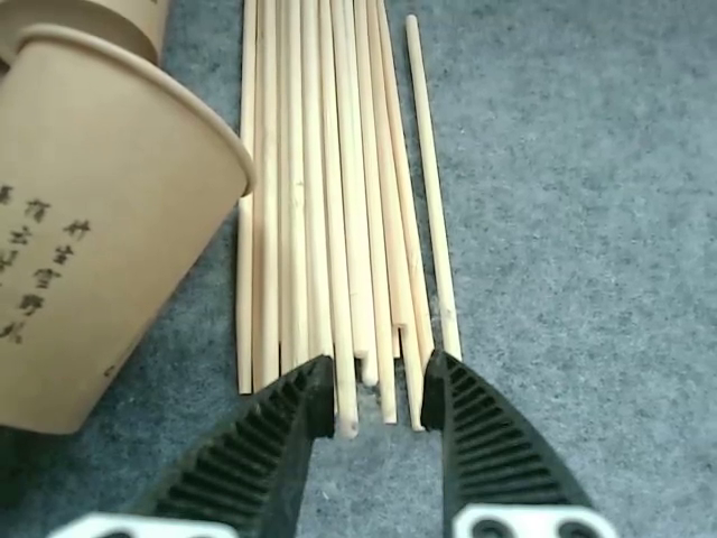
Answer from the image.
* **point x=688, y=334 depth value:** 20.7 cm
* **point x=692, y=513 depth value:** 18.1 cm
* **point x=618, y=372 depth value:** 19.6 cm
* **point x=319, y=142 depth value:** 20.4 cm
